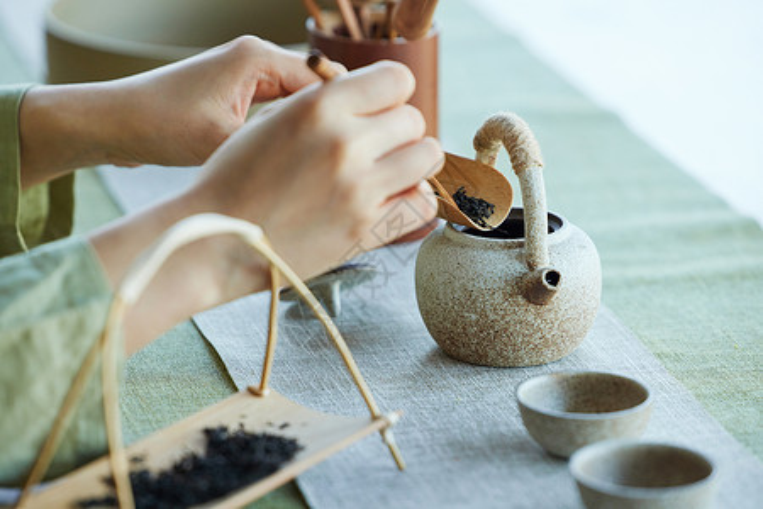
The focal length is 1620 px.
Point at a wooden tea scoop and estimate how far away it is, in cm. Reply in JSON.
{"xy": [451, 175], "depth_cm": 98.3}
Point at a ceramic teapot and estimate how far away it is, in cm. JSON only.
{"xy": [509, 272], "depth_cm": 92.2}
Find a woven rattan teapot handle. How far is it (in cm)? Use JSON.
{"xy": [524, 172], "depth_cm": 91.1}
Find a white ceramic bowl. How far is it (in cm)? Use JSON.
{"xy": [582, 409], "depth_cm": 86.9}
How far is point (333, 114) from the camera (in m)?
0.799
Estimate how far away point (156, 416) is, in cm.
91.5
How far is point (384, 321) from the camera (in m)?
1.029
